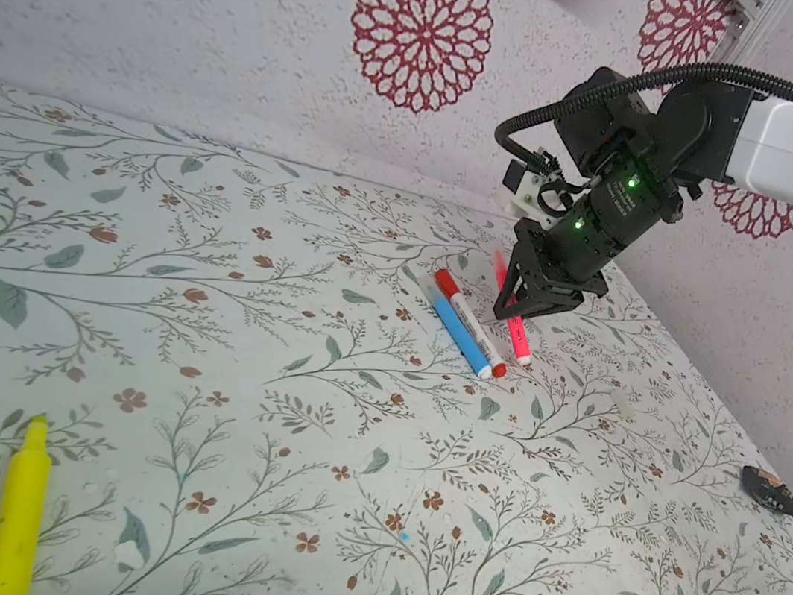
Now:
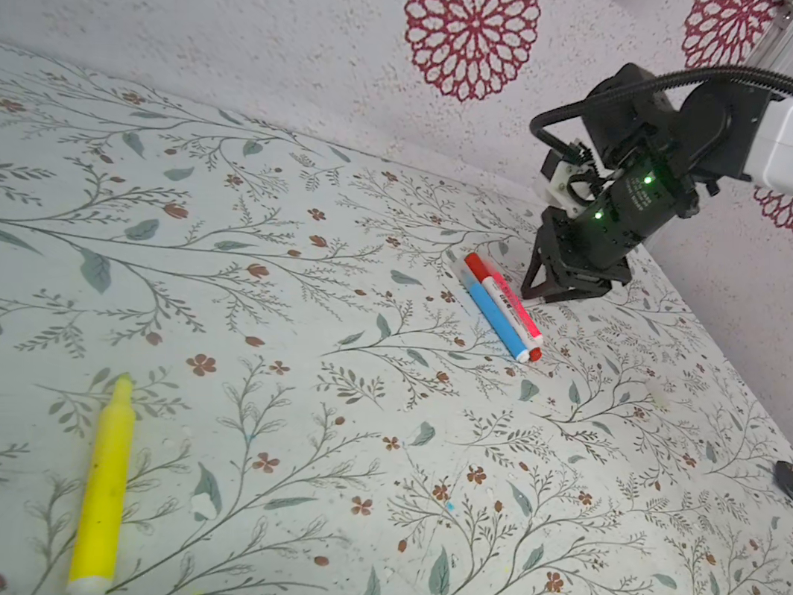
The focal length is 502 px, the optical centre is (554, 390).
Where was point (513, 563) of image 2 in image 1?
[472, 592]
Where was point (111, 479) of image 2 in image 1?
[19, 534]
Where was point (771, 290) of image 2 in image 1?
[734, 295]
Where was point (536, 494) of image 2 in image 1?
[497, 517]
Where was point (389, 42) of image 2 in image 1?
[336, 54]
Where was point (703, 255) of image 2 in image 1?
[667, 261]
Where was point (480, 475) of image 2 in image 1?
[437, 500]
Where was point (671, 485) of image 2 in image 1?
[637, 498]
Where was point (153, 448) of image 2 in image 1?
[72, 495]
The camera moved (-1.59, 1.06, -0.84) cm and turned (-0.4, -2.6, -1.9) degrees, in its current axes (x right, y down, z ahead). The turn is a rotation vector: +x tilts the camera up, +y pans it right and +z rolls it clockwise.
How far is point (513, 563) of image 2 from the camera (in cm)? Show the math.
In image 1: (472, 592)
Lens distortion: small, but non-square pixels can throw off triangulation
Estimated depth ≈ 36.3 cm
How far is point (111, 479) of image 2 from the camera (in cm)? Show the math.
In image 1: (19, 534)
Lens distortion: small
Without the rotation = (19, 534) rotated by (0.4, 2.6, 1.9) degrees = (62, 507)
Shift in x = 62 - 111 = -49 px
Pixels from centre = 62 - 554 = -492 px
Depth = (focal length × move right - pixels from centre × move ahead) / shift = (502 × (-1.59) - (-492) × (-0.84)) / (-49) = (-798.18 - 413.28) / (-49) = -1211.46 / (-49) = 24.7 cm
